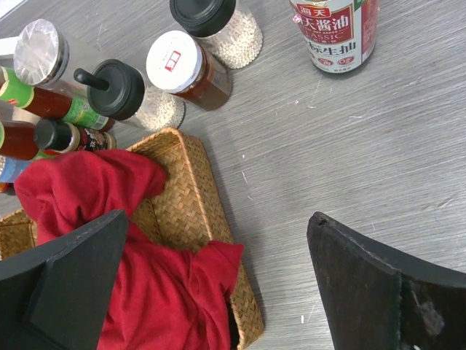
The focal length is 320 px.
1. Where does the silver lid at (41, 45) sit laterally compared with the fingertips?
Left 177mm
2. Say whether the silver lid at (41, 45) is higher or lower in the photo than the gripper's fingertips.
Higher
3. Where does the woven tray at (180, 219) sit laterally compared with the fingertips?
Left 49mm
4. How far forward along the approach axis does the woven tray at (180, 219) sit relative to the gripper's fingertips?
Around 143mm
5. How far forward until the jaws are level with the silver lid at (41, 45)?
Around 224mm
